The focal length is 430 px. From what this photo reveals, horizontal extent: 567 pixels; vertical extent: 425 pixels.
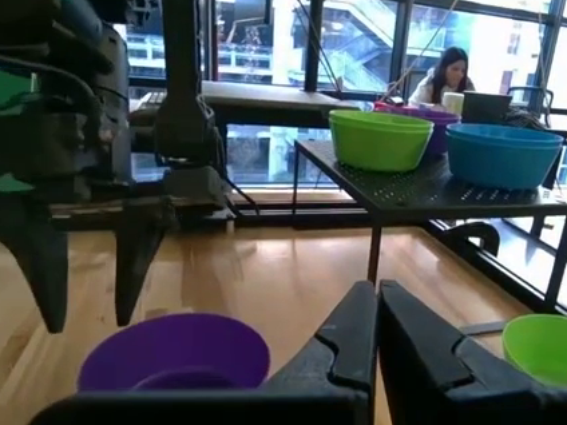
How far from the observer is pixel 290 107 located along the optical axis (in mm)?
1197

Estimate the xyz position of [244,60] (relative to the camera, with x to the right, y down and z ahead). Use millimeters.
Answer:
(-276, -1113, 3275)

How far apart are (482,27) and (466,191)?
3.70 meters

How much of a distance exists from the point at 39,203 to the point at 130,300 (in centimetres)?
8.5

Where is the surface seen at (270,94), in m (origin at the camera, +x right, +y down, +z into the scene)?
(-0.033, -0.362, 1.355)

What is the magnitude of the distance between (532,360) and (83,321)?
0.41m

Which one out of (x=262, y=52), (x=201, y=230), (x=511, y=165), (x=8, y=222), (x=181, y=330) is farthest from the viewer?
(x=262, y=52)

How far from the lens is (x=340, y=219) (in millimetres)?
699

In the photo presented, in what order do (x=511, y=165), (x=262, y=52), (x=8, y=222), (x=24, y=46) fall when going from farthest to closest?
(x=262, y=52), (x=511, y=165), (x=8, y=222), (x=24, y=46)

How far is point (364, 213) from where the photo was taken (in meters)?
0.70

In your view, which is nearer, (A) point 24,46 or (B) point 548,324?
(A) point 24,46

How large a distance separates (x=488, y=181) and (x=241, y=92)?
3.288 ft

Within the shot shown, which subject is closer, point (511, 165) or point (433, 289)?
point (511, 165)

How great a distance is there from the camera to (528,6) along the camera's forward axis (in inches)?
136.40

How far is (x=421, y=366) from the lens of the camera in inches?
2.45

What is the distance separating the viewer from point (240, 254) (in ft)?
1.91

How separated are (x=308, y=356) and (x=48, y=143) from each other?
228 mm

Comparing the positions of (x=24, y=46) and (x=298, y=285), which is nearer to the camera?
(x=24, y=46)

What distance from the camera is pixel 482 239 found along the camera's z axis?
2.068 ft

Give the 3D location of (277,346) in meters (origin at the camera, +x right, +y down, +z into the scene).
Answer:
(-0.004, 0.122, 0.392)

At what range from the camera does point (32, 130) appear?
24.4 centimetres

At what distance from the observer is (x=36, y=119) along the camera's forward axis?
9.55 inches

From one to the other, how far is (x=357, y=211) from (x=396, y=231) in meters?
0.07
